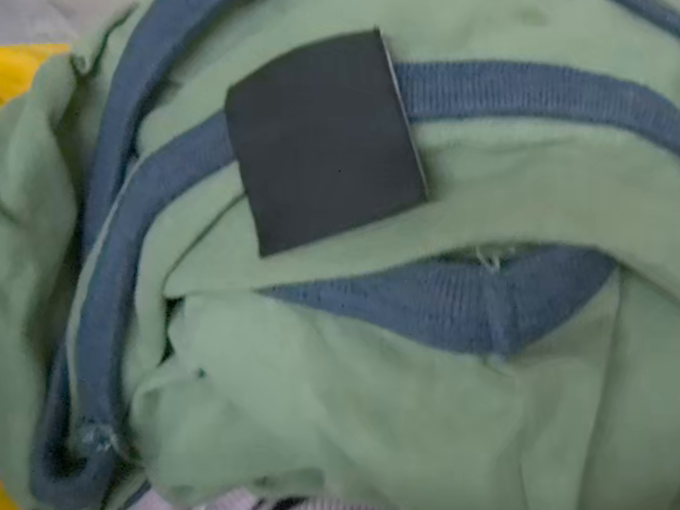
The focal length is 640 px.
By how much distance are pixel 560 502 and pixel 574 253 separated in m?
0.045

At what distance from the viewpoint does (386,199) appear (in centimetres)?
13.8

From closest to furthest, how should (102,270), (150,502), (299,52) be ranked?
(299,52)
(102,270)
(150,502)

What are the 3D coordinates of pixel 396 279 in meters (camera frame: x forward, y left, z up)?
(0.133, -0.012, -0.005)

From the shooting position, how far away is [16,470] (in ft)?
0.629

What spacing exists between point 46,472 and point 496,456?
0.121 m

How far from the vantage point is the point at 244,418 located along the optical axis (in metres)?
0.167

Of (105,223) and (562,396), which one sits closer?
(562,396)

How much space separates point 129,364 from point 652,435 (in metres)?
0.132

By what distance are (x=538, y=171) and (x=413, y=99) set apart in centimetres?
3.3

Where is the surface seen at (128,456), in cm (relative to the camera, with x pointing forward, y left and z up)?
(19.3, 5.2, -4.9)

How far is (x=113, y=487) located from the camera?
20.1 centimetres

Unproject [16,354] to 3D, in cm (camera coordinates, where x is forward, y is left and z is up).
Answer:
(19.0, 7.8, -2.2)

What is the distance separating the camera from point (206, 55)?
18.9 cm

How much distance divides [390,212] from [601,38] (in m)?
0.069

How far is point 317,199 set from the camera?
14.3cm

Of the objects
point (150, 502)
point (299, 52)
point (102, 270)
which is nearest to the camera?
point (299, 52)

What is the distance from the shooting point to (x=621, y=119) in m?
0.133

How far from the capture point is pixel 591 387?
12.3 centimetres

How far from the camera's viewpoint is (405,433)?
0.131m

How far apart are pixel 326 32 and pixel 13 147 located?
9.6 centimetres

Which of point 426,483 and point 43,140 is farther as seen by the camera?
point 43,140

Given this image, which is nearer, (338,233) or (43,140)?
(338,233)
